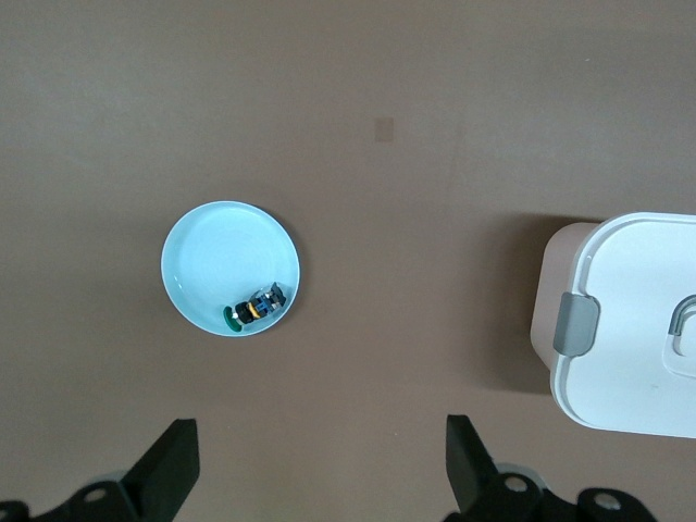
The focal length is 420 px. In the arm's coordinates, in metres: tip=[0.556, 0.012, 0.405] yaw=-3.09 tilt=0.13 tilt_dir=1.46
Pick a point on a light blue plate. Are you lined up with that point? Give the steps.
Light blue plate: pixel (225, 250)
Where the gripper would land: (350, 246)
Gap right in the picture ≈ -0.168 m
Gap up in the picture ≈ -0.003 m
Picture right, in the arm's axes = (cos(yaw), sin(yaw)) = (cos(-3.09), sin(-3.09)) = (-0.999, -0.052)
Picture up, in the arm's axes = (-sin(yaw), cos(yaw)) = (0.052, -0.999)
Move = gap right × picture right + gap up × picture up = -0.168 × (-0.999, -0.052) + (-0.003) × (0.052, -0.999) = (0.168, 0.012) m
Target = tip + move = (0.556, 0.012) + (0.168, 0.012) = (0.724, 0.024) m
Distance to move = √(0.168² + 0.012²) = 0.168 m
Lined up (within 0.02 m)? 0.168 ≥ 0.02, so no
